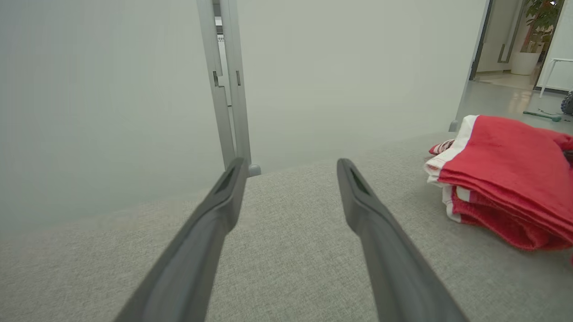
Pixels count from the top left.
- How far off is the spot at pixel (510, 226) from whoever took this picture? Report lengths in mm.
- About 212 mm.
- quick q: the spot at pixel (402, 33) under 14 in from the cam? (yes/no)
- No.
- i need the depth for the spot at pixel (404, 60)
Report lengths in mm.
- Estimated at 732 mm.
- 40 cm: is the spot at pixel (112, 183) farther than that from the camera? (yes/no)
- Yes.
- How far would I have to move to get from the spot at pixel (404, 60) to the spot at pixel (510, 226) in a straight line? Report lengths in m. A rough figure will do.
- Close to 0.68 m.
